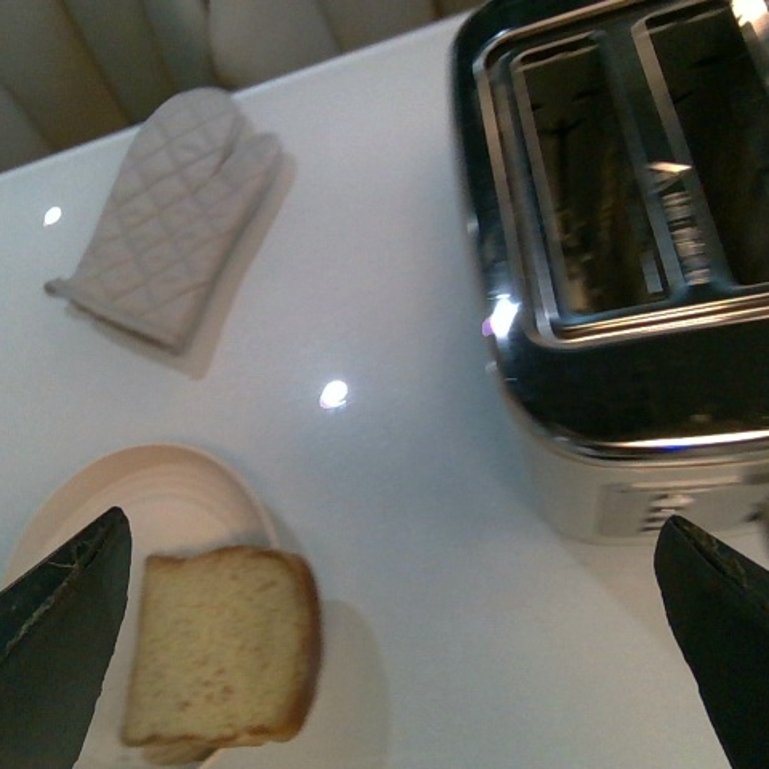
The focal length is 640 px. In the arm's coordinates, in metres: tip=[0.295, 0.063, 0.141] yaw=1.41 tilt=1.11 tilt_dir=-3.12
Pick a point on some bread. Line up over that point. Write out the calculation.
Bread: pixel (220, 641)
Where the gripper would land: (534, 715)
Offset right in the picture ~ -0.165 m
Offset up in the picture ~ 0.036 m
Picture right, in the arm's axes = (cos(yaw), sin(yaw)) = (cos(1.41), sin(1.41)) = (0.160, 0.987)
Picture up, in the arm's axes = (-sin(yaw), cos(yaw)) = (-0.987, 0.160)
Move = offset right * picture right + offset up * picture up = -0.165 * (0.160, 0.987) + 0.036 * (-0.987, 0.160) = (-0.062, -0.157) m
Target = tip + move = (0.295, 0.063) + (-0.062, -0.157) = (0.233, -0.094) m
Length of the move = sqrt((-0.062)**2 + (-0.157)**2) = 0.169 m
Lined up already (within 0.02 m)? 0.169 >= 0.02, so no
